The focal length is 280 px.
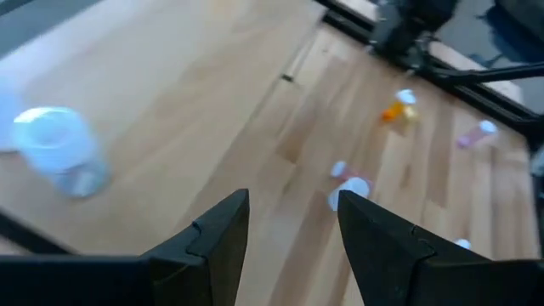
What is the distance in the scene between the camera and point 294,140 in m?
0.443

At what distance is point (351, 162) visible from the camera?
453mm

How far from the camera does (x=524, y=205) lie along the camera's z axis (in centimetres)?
51.5

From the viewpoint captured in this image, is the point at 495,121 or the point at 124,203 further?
the point at 495,121

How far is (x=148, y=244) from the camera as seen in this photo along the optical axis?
18.3 centimetres

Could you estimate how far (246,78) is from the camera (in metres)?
0.280

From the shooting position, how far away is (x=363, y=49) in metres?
0.610

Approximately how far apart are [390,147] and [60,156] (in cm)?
47.4

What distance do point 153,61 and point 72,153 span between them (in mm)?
138

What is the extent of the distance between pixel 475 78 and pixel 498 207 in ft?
0.901

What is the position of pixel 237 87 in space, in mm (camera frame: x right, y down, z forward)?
(-36, -66, 271)

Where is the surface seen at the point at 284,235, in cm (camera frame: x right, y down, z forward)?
(1.4, 10.6, 36.6)

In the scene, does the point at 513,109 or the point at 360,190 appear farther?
the point at 513,109

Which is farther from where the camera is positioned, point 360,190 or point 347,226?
point 360,190

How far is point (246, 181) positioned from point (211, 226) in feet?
1.036

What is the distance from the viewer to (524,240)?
1.556 feet

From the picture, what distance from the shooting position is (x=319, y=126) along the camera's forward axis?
0.471m

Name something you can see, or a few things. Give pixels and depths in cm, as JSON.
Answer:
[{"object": "white bottle", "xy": [55, 149], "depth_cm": 14.4}]
